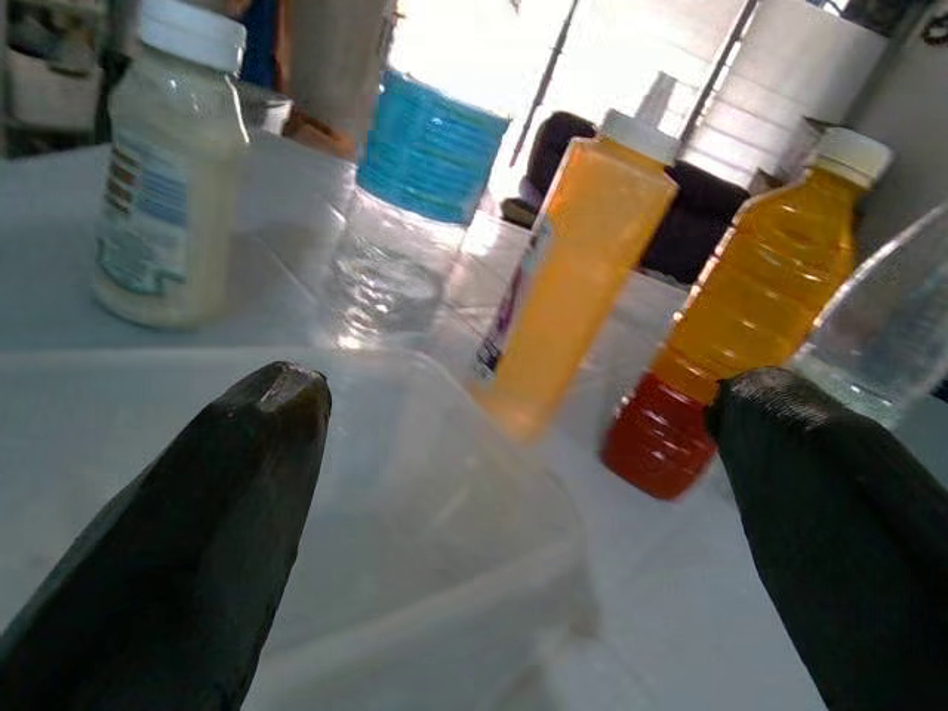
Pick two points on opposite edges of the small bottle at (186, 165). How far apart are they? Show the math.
Real size ≈ 5.2 cm
Endpoints: (112, 158), (239, 170)
Size in pixels = √((239 - 112)² + (170 - 158)²) = 128 px
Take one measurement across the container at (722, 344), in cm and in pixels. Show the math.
Real size ≈ 19.9 cm
Endpoints: (627, 479), (867, 139)
Size in pixels = √((867 - 627)² + (479 - 139)²) = 416 px
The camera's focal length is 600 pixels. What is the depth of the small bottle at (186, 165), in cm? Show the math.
Depth = focal length · real size / size in pixels = 600 · 5.2 / 128 = 24.4 cm
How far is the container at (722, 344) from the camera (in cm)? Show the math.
Depth = focal length · real size / size in pixels = 600 · 19.9 / 416 = 28.7 cm
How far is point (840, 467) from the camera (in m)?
0.068
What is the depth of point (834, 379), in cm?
32.9
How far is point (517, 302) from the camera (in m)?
0.314
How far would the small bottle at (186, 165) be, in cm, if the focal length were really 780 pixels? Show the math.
Depth = focal length · real size / size in pixels = 780 · 5.2 / 128 = 31.7 cm
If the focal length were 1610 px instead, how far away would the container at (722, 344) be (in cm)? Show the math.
Depth = focal length · real size / size in pixels = 1610 · 19.9 / 416 = 77.0 cm
